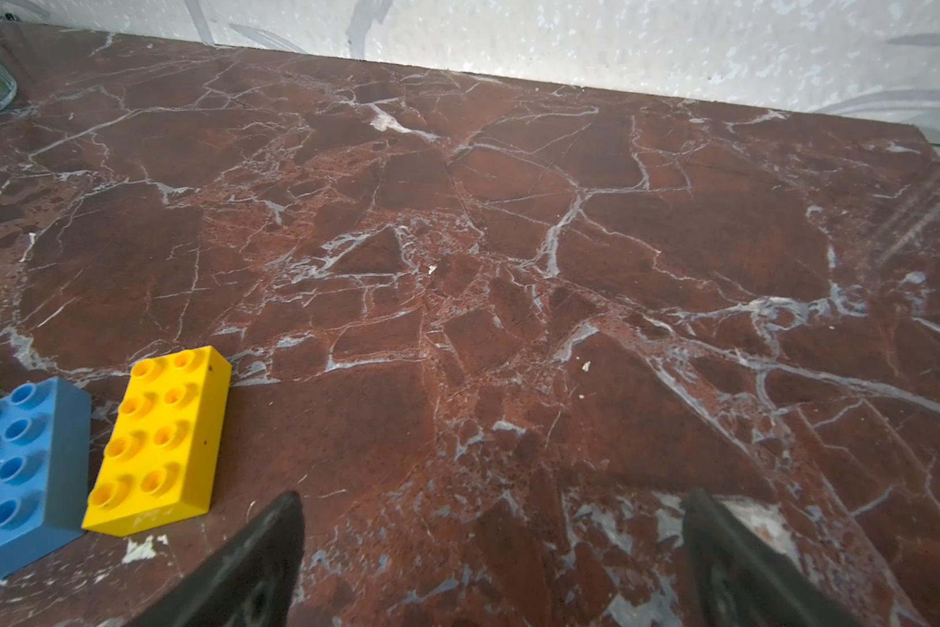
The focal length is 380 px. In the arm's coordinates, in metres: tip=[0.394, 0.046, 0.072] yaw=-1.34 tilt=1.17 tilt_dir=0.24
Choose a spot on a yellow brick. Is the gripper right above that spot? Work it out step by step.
Yellow brick: at (154, 481)
Where the gripper would land: (495, 553)
Error right in the image ~ -0.129 m
Error up in the image ~ 0.017 m
Image right, in the arm's axes = (cos(yaw), sin(yaw)) = (cos(-1.34), sin(-1.34)) = (0.229, -0.973)
Image up, in the arm's axes = (-sin(yaw), cos(yaw)) = (0.973, 0.229)
Move = error right * image right + error up * image up = -0.129 * (0.229, -0.973) + 0.017 * (0.973, 0.229) = (-0.013, 0.129) m
New position = tip + move = (0.394, 0.046) + (-0.013, 0.129) = (0.381, 0.175) m
Distance to move = sqrt((-0.013)**2 + 0.129**2) = 0.130 m
Lined up (within 0.02 m)? 0.130 >= 0.02, so no
